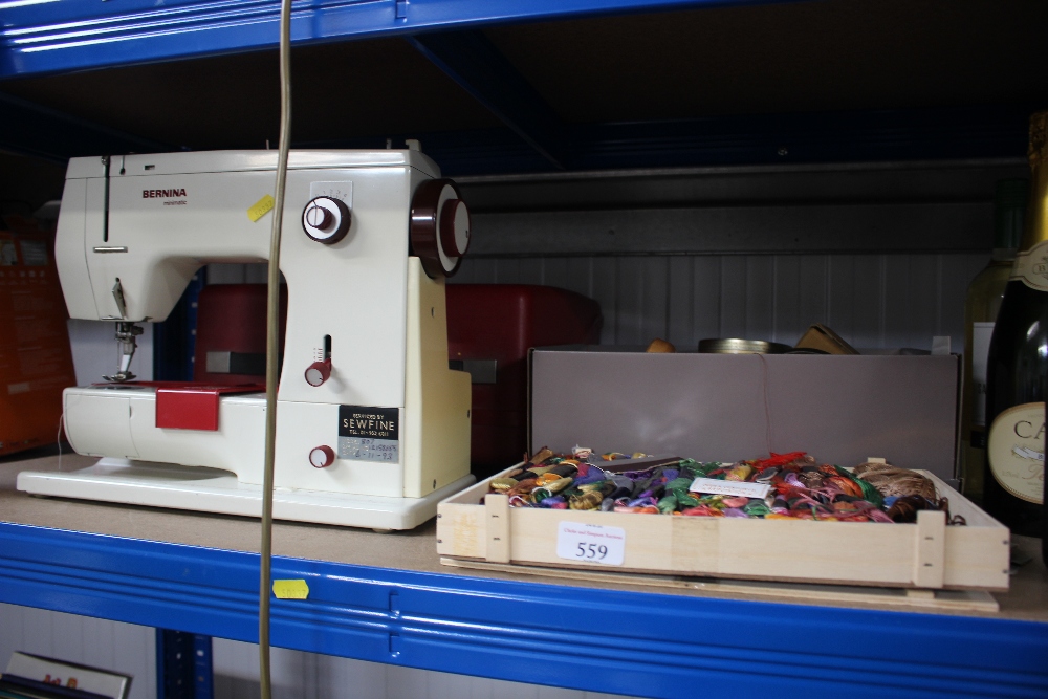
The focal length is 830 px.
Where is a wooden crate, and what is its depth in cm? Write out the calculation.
Pixel: (743, 542)
Edge pixels: (437, 529), (1007, 554)
Apparent span = √((1007 - 437)² + (554 - 529)²) = 571 px
Physical span ≈ 33.1 cm
Distance = focal length · physical span / apparent span = 830 · 33.1 / 571 = 48.1 cm
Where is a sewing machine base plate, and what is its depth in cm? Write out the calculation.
Pixel: (228, 496)
Edge pixels: (18, 477), (471, 483)
Apparent span = √((471 - 18)² + (483 - 477)²) = 453 px
Physical span ≈ 35.4 cm
Distance = focal length · physical span / apparent span = 830 · 35.4 / 453 = 64.9 cm
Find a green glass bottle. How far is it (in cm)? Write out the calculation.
Pixel: (982, 327)
Edge pixels: (966, 494), (1010, 179)
Apparent span = √((1010 - 966)² + (494 - 179)²) = 318 px
Physical span ≈ 26.4 cm
Distance = focal length · physical span / apparent span = 830 · 26.4 / 318 = 68.9 cm
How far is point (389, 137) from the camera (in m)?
0.980
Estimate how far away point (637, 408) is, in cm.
68.2
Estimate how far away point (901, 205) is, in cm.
89.3
